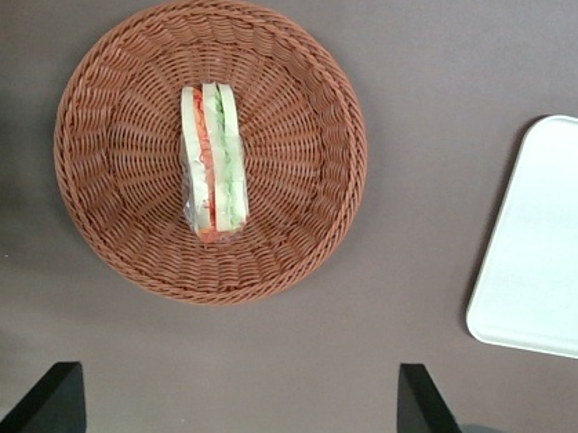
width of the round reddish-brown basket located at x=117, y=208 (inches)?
12 inches
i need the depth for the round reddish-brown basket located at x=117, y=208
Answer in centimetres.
55 centimetres
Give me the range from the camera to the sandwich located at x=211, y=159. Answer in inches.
18 inches
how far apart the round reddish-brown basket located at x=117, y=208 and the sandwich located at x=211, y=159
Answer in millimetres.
147 millimetres
